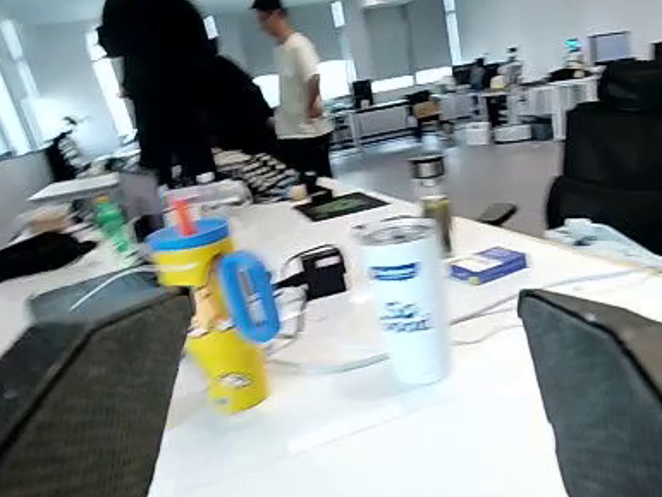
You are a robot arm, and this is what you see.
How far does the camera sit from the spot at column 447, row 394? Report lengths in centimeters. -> 46.5 centimeters or so.
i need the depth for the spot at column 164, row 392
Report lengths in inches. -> About 3.4 inches.
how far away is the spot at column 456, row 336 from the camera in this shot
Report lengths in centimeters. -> Estimated at 55.6 centimeters.
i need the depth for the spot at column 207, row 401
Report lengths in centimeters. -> Roughly 52.2 centimeters.
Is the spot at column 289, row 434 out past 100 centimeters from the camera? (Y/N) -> N.
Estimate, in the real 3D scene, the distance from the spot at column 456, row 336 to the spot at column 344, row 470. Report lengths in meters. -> I'd say 0.216 meters.
